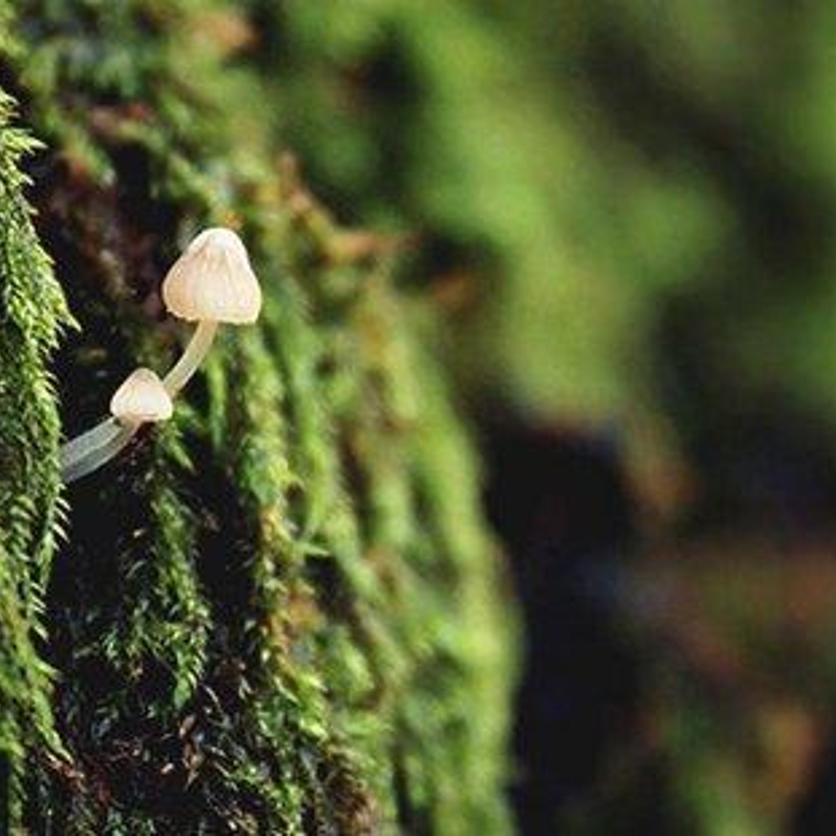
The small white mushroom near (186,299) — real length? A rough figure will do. 24 mm
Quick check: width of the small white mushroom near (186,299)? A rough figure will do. 7 mm
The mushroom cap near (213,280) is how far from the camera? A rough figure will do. 200 mm
